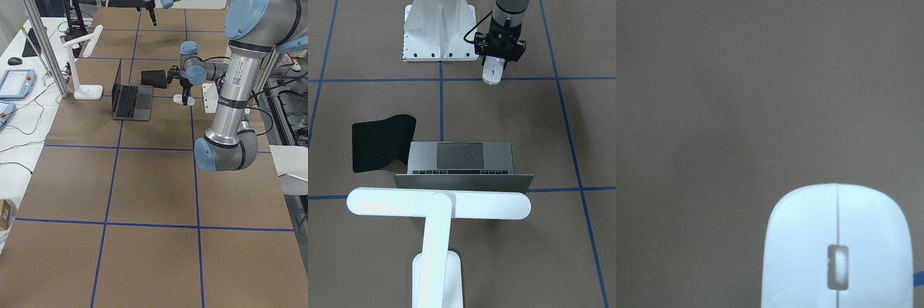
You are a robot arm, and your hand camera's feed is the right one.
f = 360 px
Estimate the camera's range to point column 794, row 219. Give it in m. about 0.126 m
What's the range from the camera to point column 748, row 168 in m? about 0.259 m
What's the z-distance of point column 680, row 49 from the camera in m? about 0.255 m
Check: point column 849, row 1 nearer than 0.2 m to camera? no
